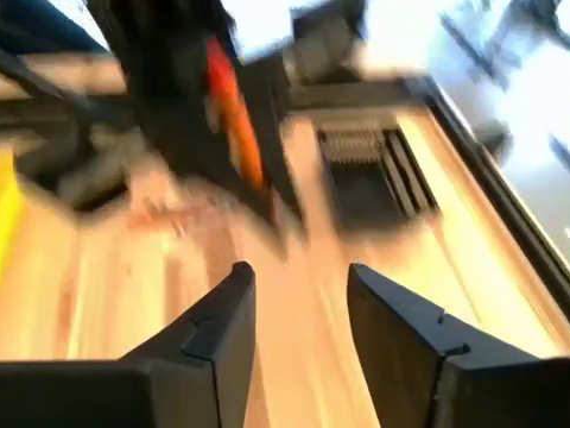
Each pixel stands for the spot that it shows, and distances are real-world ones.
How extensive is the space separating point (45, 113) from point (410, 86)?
54.7 cm

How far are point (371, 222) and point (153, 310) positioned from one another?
0.795 feet

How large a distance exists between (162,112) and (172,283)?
0.860ft

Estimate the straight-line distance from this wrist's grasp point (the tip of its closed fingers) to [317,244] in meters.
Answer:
0.334

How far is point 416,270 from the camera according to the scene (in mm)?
430

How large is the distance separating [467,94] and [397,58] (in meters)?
1.766

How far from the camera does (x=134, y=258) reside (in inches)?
16.14

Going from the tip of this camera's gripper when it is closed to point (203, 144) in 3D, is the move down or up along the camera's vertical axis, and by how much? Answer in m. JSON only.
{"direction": "up", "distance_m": 0.049}

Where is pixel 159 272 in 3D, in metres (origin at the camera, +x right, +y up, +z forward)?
(-0.133, -0.062, 0.402)

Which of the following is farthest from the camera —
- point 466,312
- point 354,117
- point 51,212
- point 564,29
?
point 564,29

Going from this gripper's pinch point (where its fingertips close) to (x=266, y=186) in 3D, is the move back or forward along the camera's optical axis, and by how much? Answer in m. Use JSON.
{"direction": "forward", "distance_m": 0.060}

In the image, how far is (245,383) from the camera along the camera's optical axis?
8.4cm

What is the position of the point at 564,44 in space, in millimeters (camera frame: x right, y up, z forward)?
(1893, 1147, 2657)

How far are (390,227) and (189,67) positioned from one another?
0.304m

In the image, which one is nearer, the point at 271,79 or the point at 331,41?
the point at 271,79

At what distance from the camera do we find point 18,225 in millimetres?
424

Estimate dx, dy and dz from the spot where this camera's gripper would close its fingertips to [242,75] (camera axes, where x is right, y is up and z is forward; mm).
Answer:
(-26, 82, 66)

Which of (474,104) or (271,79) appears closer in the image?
(271,79)

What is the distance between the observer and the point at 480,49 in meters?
2.496

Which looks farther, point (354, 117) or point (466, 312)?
point (354, 117)

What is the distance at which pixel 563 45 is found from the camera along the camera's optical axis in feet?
8.671

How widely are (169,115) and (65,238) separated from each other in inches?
12.80

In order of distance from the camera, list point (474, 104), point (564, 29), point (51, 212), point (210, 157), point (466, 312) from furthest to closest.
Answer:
1. point (564, 29)
2. point (474, 104)
3. point (51, 212)
4. point (466, 312)
5. point (210, 157)

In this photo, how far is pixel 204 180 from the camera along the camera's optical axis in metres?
0.187

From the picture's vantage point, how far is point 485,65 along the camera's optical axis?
2.404 m

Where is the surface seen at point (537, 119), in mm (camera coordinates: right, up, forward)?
(1345, 504, 2088)

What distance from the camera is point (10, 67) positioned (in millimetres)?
437
